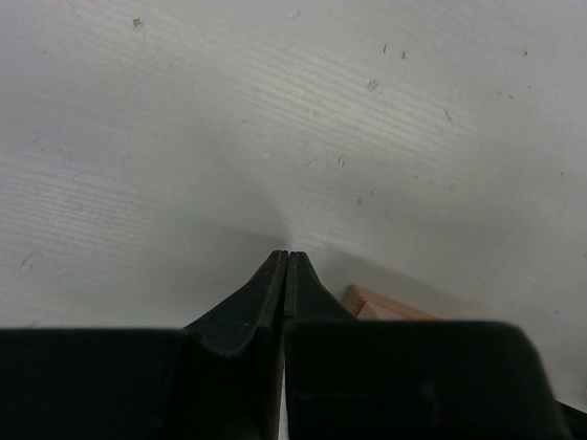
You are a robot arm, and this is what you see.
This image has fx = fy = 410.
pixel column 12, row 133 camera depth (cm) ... 13.8
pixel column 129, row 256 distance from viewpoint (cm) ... 15.5
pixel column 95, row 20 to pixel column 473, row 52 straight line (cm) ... 13.9
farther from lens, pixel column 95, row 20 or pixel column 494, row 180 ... pixel column 494, row 180
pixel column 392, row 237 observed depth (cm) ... 17.3
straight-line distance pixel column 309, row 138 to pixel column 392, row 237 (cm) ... 5.5
